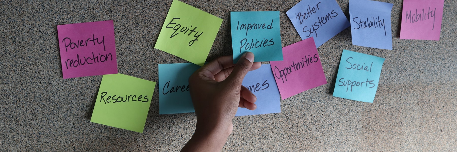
Which one is closer up, the spot at pixel (361, 116) or the spot at pixel (273, 48)?
Options: the spot at pixel (273, 48) | the spot at pixel (361, 116)
the spot at pixel (273, 48)
Estimate how far from the lens the pink sticky note at (298, 69) is.
Options: 33.4 inches | 17.8 inches | 9.5 inches
17.8 inches
Is the spot at pixel (363, 77) more remote from the camera than the spot at pixel (59, 37)?
Options: Yes | No
Yes
what's the real distance the green sticky note at (123, 101) to the pink sticky note at (298, 69)
Options: 10.6 inches | 2.2 inches | 1.0 inches | 4.9 inches
10.6 inches
So how far away from us is the green sticky note at (123, 101) in this picture?
Options: 16.1 inches | 31.7 inches
16.1 inches
